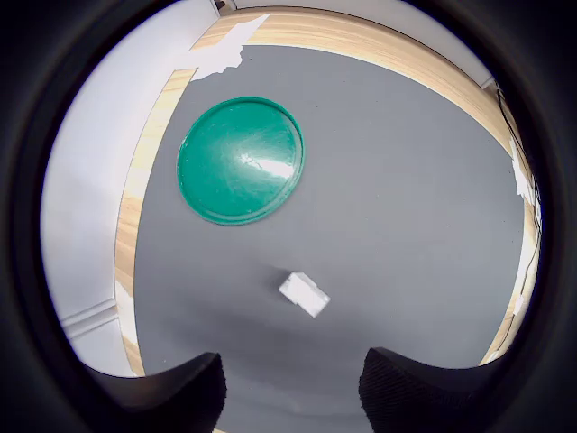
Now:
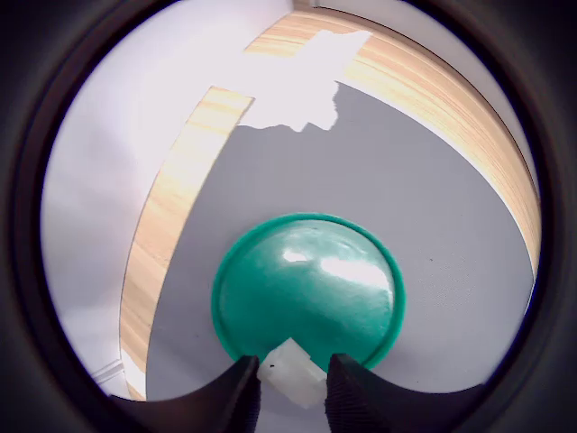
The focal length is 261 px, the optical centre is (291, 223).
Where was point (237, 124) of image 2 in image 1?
[189, 81]
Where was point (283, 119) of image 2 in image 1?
[214, 71]
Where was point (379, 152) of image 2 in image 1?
[270, 67]
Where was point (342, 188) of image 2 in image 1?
[249, 89]
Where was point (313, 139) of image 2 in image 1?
[230, 73]
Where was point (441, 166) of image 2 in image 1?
[318, 62]
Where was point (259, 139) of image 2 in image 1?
[201, 84]
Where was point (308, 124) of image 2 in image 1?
[227, 67]
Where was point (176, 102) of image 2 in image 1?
[154, 81]
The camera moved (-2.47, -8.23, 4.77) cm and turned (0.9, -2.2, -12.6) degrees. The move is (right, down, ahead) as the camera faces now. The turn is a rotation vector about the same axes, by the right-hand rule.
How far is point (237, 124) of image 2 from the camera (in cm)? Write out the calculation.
Match in image 1: (189, 81)
Lens distortion: too large to triangulate
Estimated depth ≈ 11.7 cm
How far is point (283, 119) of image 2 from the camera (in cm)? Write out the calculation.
Match in image 1: (214, 71)
Lens distortion: too large to triangulate
Estimated depth ≈ 11.5 cm
